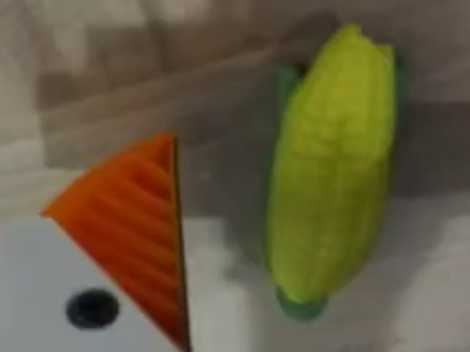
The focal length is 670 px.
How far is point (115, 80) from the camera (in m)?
0.191
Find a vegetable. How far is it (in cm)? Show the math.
Location: (332, 168)
Opposite edges: (271, 165), (389, 179)
Size in pixels = √((389 − 271)² + (179 − 165)²) = 119 px
Physical size ≈ 3.0 cm
Depth = focal length × physical size ÷ size in pixels = 670 × 3.0 ÷ 119 = 16.9 cm
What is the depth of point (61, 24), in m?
0.183
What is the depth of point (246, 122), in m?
0.199
